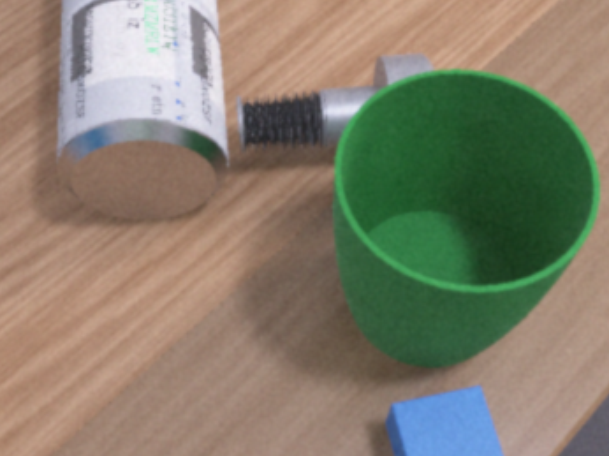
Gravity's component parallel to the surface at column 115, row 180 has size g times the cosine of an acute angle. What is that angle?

around 0 degrees

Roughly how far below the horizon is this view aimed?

around 60 degrees

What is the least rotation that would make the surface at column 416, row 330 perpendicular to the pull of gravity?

around 85 degrees

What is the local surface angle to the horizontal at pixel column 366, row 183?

around 84 degrees

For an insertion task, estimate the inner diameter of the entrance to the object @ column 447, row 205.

around 6.4 cm

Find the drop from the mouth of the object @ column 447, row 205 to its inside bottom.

around 6.3 cm

